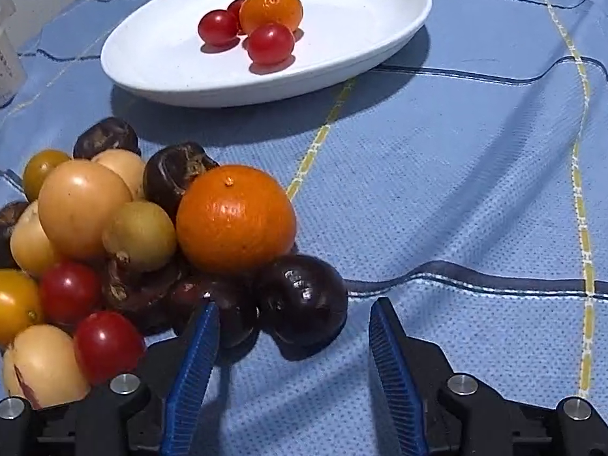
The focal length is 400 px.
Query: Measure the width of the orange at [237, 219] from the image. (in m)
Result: For the orange at [237, 219], the width is 0.044 m.
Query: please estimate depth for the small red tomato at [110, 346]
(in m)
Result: The z-distance from the camera to the small red tomato at [110, 346] is 0.123 m.
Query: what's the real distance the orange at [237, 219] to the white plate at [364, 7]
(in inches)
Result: The real-world distance between the orange at [237, 219] and the white plate at [364, 7] is approximately 9.8 in.
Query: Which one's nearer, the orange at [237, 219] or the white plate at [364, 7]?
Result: Weighing the orange at [237, 219] against the white plate at [364, 7] for camera distance, the nearer is the orange.
